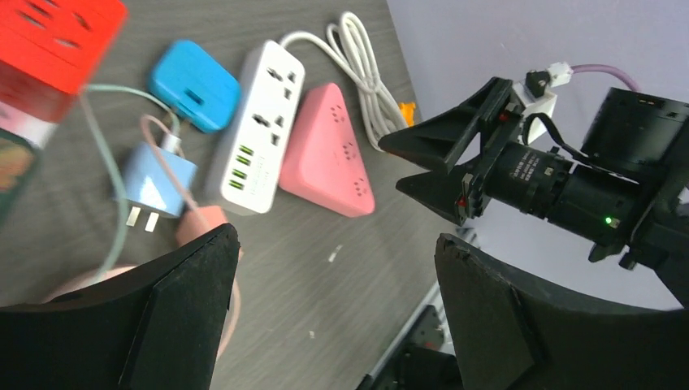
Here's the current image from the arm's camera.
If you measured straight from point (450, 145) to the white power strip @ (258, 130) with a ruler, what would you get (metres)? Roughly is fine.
Just about 0.17m.
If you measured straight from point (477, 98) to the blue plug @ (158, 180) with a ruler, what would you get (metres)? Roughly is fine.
Just about 0.27m.
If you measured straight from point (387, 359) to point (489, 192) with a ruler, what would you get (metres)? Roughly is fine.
Just about 0.26m.
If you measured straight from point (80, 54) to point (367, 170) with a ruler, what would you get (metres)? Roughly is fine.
Just about 0.34m.
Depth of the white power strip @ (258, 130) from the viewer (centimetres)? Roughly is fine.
The depth is 31cm.
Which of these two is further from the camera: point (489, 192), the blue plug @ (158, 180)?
Point (489, 192) sits farther back.
